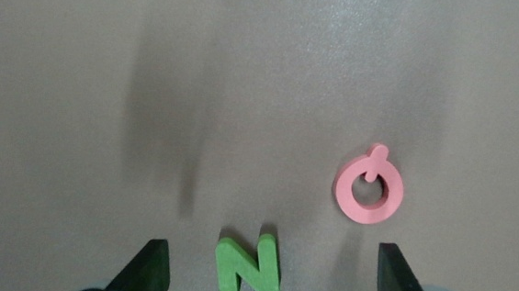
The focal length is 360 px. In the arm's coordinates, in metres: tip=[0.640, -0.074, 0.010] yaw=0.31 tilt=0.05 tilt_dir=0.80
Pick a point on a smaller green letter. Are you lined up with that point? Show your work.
Smaller green letter: pixel (235, 265)
Going straight down, the gripper lands at: (274, 251)
Offset right in the picture ≈ -0.019 m
Offset up in the picture ≈ -0.007 m
Picture right, in the arm's axes = (cos(yaw), sin(yaw)) = (cos(0.31), sin(0.31)) = (0.952, 0.305)
Picture up, in the arm's axes = (-sin(yaw), cos(yaw)) = (-0.305, 0.952)
Move = offset right × picture right + offset up × picture up = -0.019 × (0.952, 0.305) + (-0.007) × (-0.305, 0.952) = (-0.016, -0.012) m
New position = tip + move = (0.640, -0.074) + (-0.016, -0.012) = (0.624, -0.086) m
Distance to move = √((-0.016)² + (-0.012)²) = 0.02000 m
Lined up (within 0.02 m)? 0.02000 ≥ 0.02, so no
